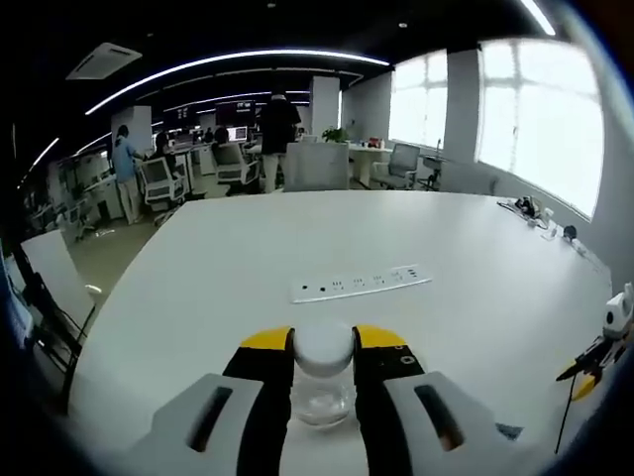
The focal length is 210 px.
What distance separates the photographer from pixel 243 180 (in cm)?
240.8

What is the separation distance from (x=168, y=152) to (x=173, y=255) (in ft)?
8.310

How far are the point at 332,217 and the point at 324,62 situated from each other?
4990 millimetres

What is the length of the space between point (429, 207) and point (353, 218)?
365mm

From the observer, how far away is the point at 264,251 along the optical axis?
0.478m

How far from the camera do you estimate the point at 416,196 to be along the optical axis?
89.1 centimetres

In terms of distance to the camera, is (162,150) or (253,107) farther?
(253,107)

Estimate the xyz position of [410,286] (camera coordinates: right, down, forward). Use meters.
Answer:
(0.171, 0.099, 0.380)

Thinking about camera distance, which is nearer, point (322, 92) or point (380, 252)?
point (380, 252)

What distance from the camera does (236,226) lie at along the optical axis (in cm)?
58.1

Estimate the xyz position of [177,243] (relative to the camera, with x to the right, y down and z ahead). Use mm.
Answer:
(-413, 22, 488)

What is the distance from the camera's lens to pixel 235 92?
4.344 meters

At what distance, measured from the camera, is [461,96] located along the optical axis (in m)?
1.893

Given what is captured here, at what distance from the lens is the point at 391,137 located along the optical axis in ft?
12.541

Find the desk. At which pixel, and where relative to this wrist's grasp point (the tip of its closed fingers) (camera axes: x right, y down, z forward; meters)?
[228,268], offset (-0.203, 0.019, 0.290)

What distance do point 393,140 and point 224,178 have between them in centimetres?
326.0

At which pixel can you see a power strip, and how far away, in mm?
(362,283), 391 mm

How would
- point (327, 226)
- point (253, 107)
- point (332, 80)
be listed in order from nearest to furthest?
point (327, 226) → point (253, 107) → point (332, 80)

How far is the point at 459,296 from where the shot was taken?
34.6 cm
